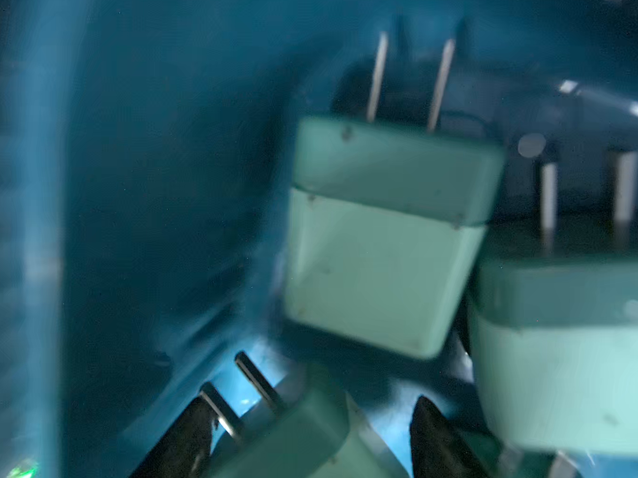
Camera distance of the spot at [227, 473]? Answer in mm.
74 millimeters
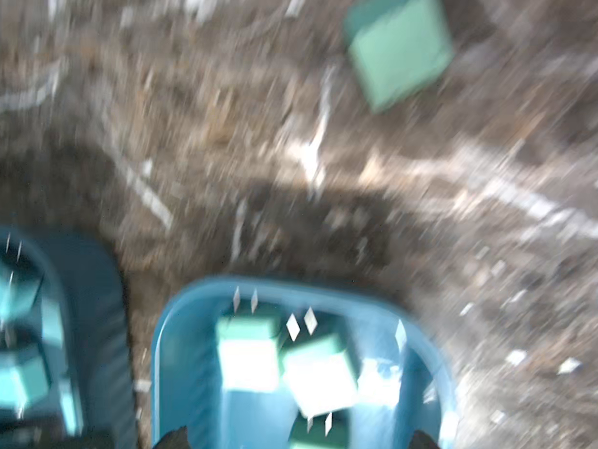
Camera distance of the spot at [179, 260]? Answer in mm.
247 millimeters
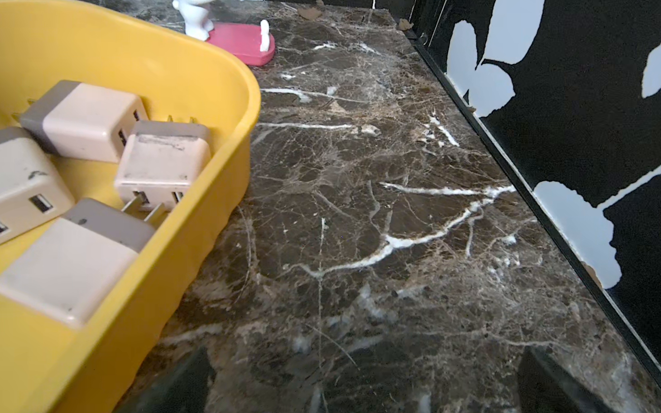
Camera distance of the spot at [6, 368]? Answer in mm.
142 millimeters
